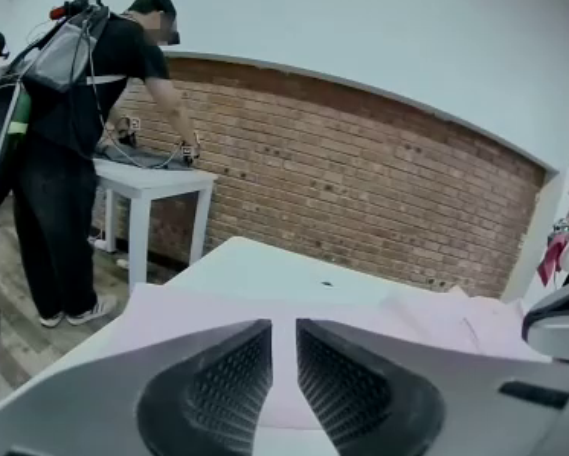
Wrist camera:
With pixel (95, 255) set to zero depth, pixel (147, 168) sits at -0.427m.
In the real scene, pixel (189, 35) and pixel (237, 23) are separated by 0.298m, point to point.
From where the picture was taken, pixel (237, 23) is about 0.988m away.
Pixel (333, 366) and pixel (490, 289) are 2.005m apart.
